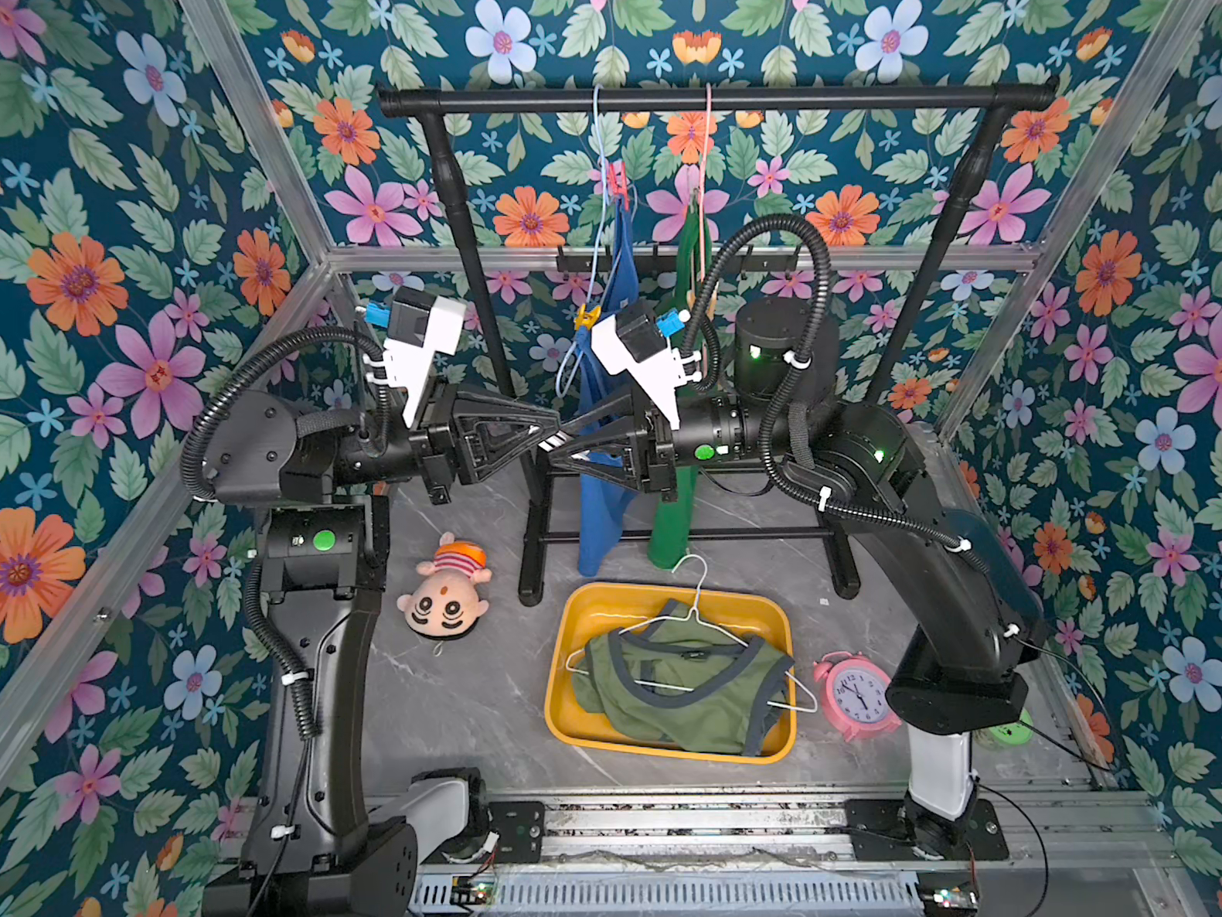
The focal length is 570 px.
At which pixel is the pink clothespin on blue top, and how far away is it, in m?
(617, 172), 0.854 m
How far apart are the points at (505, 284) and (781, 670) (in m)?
0.79
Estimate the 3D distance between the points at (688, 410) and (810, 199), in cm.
63.2
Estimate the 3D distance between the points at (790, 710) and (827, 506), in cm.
48.7
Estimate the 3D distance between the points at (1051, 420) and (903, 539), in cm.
75.8
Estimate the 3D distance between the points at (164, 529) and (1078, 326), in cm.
127.6
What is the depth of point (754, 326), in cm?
39.1
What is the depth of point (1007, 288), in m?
1.01
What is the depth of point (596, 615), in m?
0.94
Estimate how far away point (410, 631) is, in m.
0.89
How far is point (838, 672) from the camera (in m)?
0.86
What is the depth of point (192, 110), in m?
0.70
